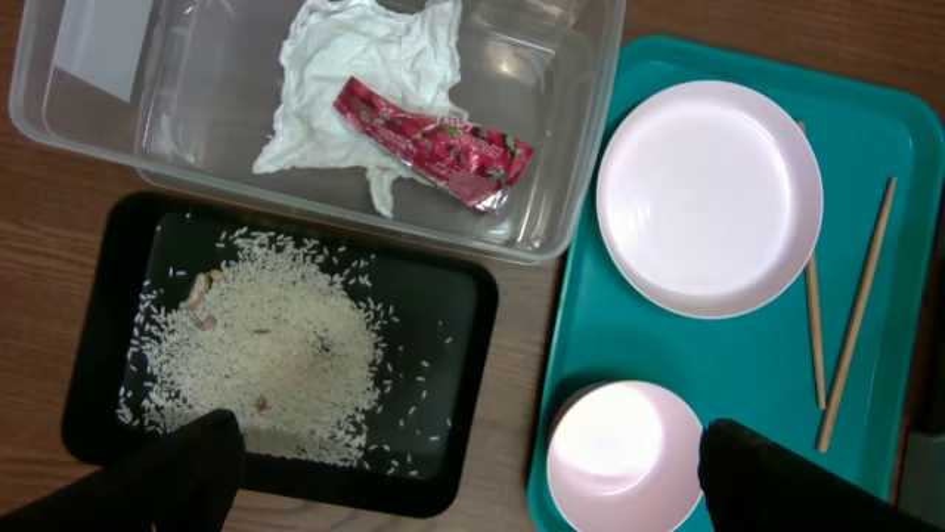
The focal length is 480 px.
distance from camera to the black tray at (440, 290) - 375 mm.
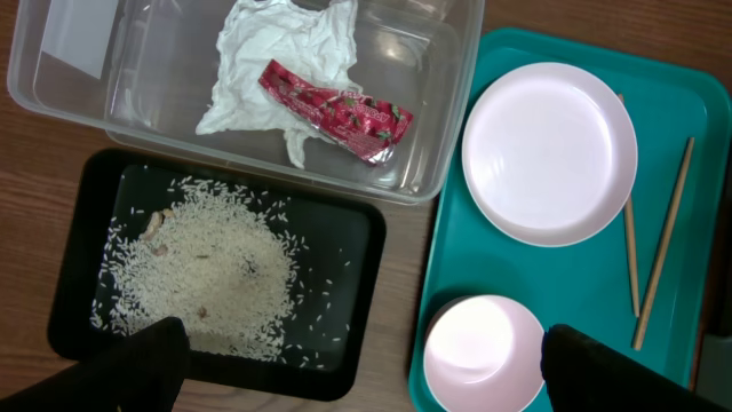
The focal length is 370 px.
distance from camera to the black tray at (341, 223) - 375 mm.
